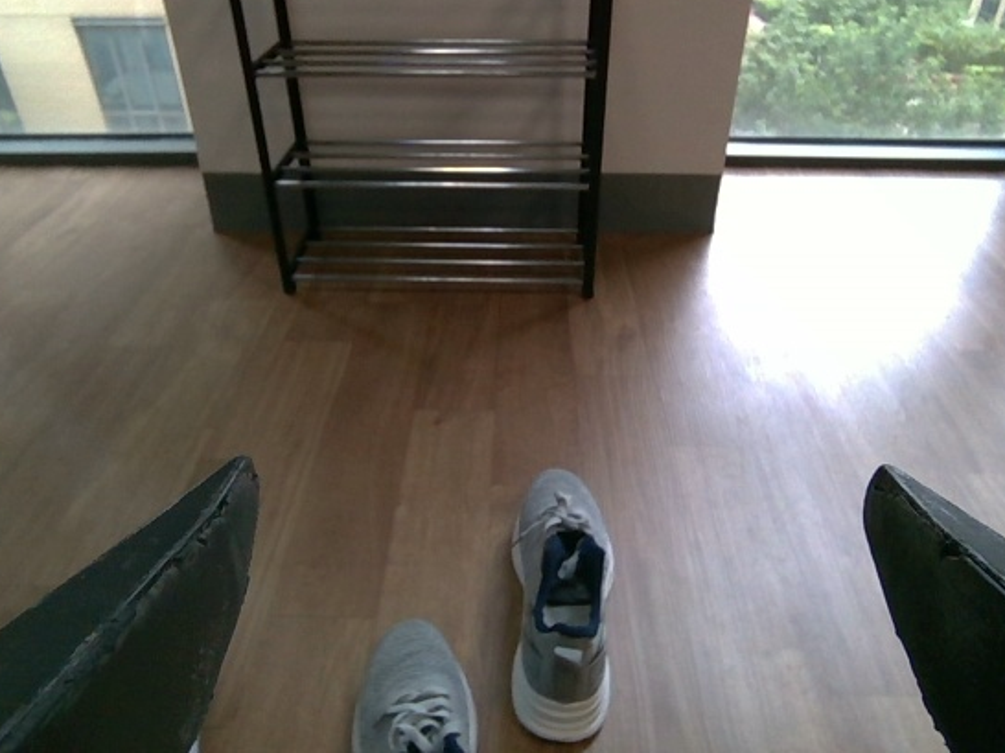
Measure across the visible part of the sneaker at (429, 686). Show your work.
Actual size ≈ 8.3 cm
Edges: (363, 686), (468, 686)
Apparent size = 468 - 363 = 105 px
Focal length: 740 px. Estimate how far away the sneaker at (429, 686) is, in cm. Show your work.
Distance = focal length · actual size / apparent size = 740 · 8.3 / 105 = 58.5 cm
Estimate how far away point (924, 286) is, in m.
1.158
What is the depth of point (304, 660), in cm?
63.4
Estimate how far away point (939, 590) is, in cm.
8.4
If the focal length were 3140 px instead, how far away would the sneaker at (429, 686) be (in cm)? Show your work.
Distance = focal length · actual size / apparent size = 3140 · 8.3 / 105 = 248.2 cm
